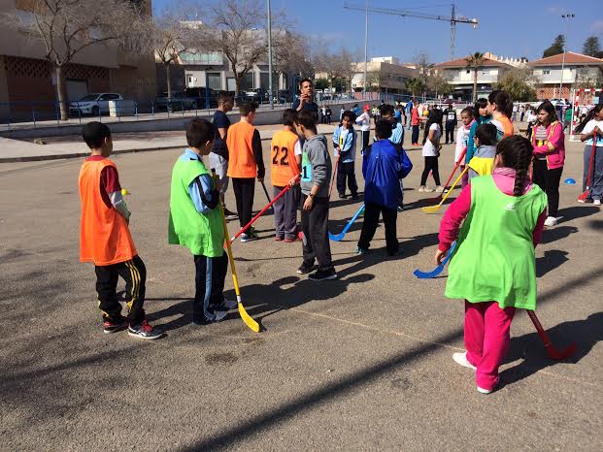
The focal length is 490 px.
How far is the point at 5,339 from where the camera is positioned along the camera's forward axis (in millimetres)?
3850

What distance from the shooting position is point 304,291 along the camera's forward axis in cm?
482

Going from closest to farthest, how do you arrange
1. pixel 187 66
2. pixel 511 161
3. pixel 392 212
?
pixel 511 161 → pixel 392 212 → pixel 187 66

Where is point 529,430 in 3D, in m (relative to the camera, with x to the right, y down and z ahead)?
(1.29, 1.16, 2.75)

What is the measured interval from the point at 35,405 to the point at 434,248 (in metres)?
4.69

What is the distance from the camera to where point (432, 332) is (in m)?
3.94

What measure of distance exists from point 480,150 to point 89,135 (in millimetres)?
4019

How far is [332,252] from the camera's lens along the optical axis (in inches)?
239

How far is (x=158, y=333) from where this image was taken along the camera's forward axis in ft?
12.7

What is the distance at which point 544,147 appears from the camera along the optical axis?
699 cm

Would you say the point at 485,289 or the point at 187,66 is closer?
the point at 485,289

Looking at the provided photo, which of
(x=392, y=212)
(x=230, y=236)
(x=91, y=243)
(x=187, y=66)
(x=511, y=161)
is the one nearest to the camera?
(x=511, y=161)

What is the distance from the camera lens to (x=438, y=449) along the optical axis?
260 centimetres

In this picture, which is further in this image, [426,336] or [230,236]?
[230,236]

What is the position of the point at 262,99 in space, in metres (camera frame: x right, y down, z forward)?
(-3.64, -11.87, 45.50)

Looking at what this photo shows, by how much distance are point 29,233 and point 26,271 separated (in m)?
1.85

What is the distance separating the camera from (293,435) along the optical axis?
2.73m

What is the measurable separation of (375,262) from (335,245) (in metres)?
0.80

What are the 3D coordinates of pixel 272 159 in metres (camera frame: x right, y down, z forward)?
(-0.38, -0.87, 6.37)

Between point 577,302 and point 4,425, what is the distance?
15.2 ft

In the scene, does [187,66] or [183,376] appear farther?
[187,66]

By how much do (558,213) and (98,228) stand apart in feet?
23.7

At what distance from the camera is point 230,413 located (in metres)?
2.93
